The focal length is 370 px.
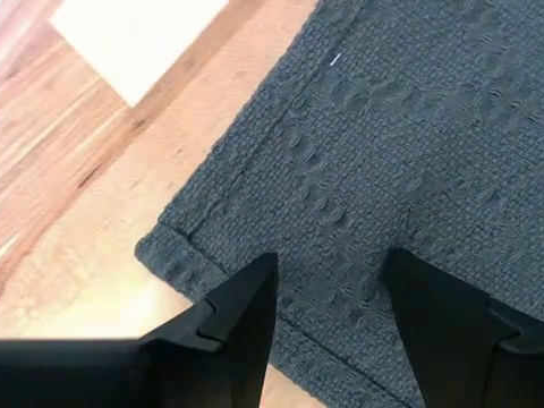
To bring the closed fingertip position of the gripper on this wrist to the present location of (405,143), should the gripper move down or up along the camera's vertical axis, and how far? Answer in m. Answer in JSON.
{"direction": "up", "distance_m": 0.038}

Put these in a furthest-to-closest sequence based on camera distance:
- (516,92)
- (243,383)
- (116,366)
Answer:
(516,92)
(243,383)
(116,366)

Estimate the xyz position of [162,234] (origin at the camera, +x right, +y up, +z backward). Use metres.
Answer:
(-0.034, -0.010, -0.120)

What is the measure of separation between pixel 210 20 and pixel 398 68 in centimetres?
6.0

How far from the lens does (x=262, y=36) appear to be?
0.114 metres

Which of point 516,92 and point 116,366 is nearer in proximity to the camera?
point 116,366

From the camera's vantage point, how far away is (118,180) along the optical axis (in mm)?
125

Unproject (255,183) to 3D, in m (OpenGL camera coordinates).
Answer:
(-0.005, 0.006, -0.114)

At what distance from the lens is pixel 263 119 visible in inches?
4.48

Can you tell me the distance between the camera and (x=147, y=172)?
0.123 metres

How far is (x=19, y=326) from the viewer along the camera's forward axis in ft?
0.444

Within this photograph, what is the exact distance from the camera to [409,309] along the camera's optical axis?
0.287 ft

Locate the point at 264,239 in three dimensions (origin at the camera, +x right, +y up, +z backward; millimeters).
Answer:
(-2, -11, -113)

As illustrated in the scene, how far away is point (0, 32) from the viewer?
5.28 inches

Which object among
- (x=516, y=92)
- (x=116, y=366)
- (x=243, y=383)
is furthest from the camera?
(x=516, y=92)

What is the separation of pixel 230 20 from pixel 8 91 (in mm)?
82

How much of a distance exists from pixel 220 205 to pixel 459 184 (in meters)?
0.072

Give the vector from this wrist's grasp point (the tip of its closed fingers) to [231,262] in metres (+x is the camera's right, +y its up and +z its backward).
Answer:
(-0.032, 0.002, -0.007)

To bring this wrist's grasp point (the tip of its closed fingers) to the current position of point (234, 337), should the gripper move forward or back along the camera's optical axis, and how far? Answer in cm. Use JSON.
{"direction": "back", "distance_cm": 4.8}

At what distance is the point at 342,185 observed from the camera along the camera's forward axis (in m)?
0.109

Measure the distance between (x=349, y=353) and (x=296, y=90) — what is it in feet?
0.267

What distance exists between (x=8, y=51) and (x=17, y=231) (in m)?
0.062

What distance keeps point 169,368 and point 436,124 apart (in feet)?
0.319

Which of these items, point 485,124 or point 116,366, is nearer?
point 116,366

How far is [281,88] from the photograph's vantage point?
0.113 m

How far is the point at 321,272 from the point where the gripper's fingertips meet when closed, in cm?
0.5

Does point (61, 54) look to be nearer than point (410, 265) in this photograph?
No
